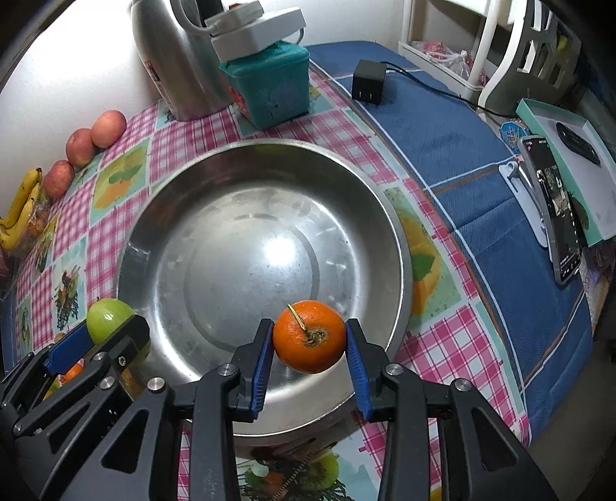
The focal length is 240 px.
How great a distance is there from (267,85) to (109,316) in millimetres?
228

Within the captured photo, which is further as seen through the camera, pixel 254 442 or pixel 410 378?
pixel 254 442

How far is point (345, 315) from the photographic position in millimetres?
162

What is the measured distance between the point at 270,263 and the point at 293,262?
18 mm

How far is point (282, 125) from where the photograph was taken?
0.231 metres

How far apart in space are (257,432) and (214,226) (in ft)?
0.542

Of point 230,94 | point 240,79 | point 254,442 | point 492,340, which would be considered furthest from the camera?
point 230,94

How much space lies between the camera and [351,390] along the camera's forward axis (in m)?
0.121

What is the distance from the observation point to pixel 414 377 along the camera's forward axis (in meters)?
0.067

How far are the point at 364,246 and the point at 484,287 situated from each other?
11.3cm

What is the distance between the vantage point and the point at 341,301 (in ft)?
0.544

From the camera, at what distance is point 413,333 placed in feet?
0.507

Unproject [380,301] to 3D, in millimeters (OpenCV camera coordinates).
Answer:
(49, 24, 150)

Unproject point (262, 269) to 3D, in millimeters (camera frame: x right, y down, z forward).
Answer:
(-34, 3, 180)

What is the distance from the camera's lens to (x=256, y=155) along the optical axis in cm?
18.9

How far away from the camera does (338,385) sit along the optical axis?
0.132 m

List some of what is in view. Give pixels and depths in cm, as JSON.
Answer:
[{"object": "bowl", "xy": [400, 246], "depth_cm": 14.3}, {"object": "stemmed orange", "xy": [308, 336], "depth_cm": 9.5}]

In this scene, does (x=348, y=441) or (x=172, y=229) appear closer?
(x=348, y=441)
